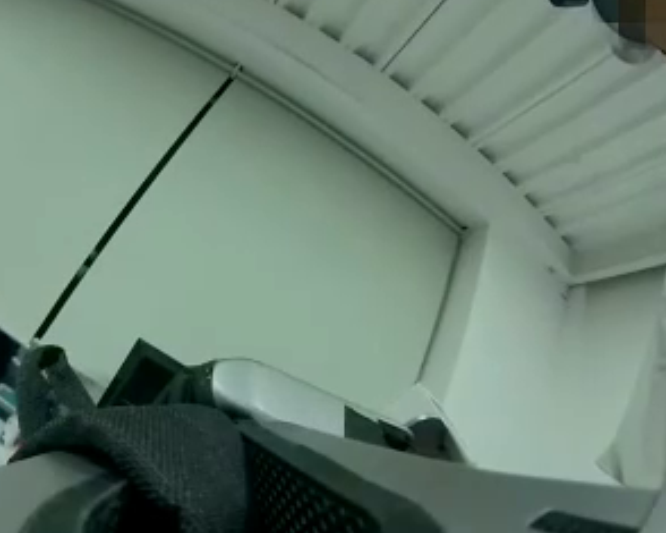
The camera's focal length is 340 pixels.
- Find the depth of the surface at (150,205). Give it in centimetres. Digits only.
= 138.4
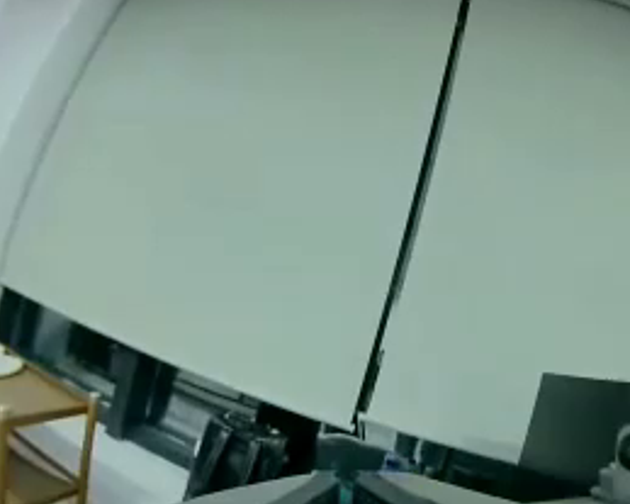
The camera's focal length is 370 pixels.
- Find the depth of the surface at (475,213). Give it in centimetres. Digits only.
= 102.4
